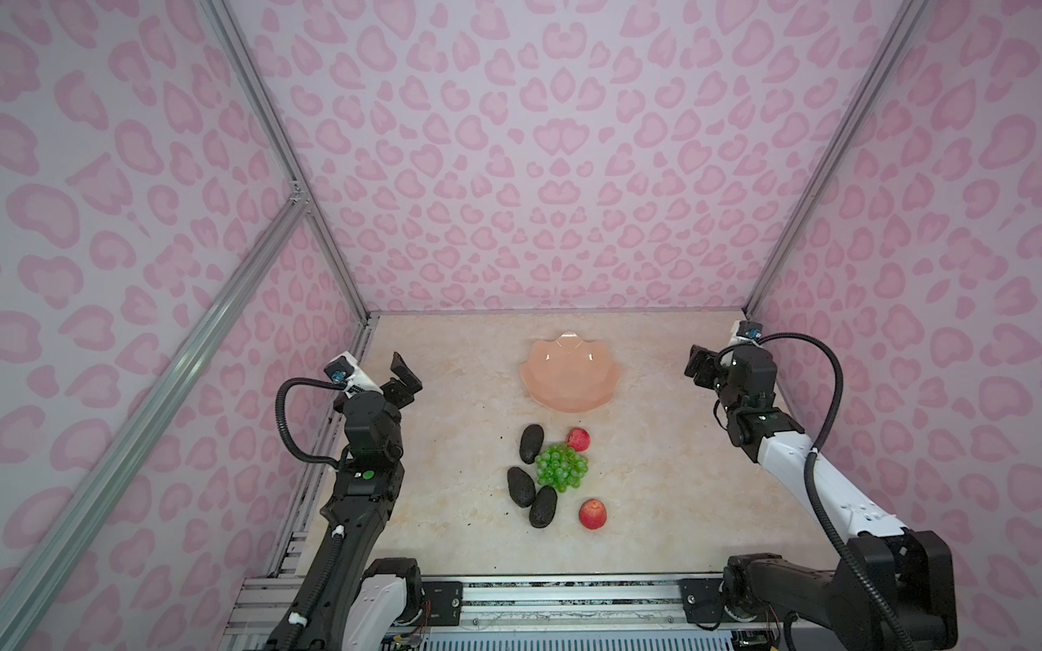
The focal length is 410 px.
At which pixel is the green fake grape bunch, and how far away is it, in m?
(559, 466), 0.860 m
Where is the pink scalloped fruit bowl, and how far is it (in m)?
(568, 372), 1.053 m
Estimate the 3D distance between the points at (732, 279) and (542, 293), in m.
0.56
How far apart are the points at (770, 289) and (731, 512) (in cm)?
66.4
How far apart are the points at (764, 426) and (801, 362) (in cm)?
58.4
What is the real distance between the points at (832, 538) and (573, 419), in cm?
63.0
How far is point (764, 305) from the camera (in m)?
1.22
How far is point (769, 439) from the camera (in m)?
0.57
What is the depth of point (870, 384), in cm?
84.6
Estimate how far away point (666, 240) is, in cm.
108.5
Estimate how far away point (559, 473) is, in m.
0.85
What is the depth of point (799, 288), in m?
1.06
